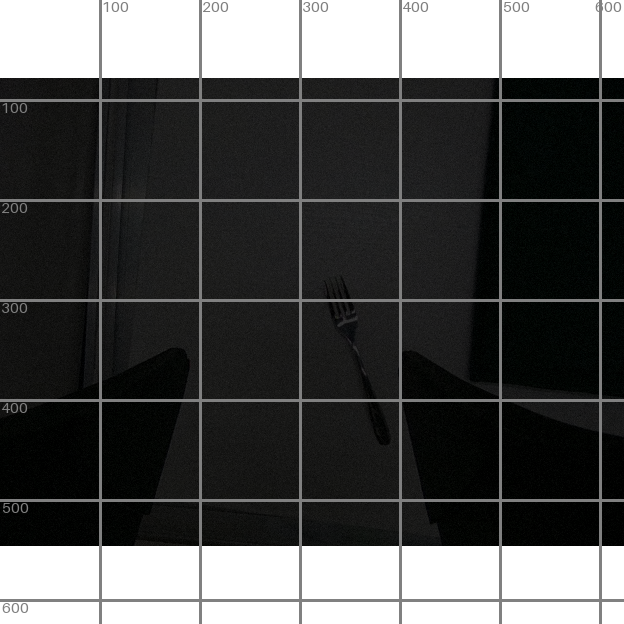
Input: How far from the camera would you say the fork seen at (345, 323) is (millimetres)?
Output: 361
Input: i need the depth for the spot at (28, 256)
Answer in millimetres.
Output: 349
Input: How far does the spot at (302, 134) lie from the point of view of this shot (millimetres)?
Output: 364
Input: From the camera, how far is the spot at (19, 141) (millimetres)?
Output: 331
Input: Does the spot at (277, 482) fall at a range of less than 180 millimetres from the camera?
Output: no
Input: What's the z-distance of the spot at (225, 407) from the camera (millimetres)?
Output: 371
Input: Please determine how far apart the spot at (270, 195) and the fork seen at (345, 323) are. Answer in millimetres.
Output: 142
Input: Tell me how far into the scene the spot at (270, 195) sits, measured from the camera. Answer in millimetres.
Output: 367
